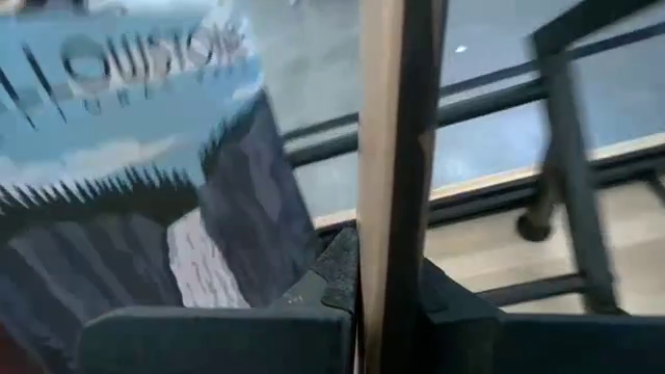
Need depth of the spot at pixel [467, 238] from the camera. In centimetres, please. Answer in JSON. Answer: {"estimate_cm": 30.6}
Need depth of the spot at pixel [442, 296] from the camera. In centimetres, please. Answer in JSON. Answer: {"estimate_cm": 6.3}
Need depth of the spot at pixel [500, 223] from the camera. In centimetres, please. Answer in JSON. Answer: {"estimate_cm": 30.3}
